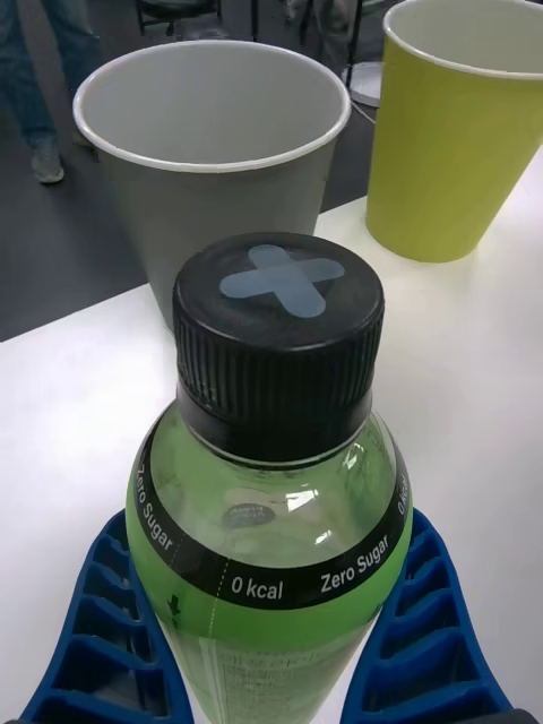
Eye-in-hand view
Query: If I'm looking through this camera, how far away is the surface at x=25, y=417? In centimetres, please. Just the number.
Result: 42.7
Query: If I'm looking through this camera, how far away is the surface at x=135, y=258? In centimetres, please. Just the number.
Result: 167.3
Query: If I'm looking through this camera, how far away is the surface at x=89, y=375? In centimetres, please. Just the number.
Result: 45.7
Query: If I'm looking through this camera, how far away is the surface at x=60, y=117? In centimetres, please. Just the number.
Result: 219.7
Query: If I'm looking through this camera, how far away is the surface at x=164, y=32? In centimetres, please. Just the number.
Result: 249.0
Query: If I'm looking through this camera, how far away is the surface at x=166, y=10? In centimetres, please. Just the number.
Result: 243.0
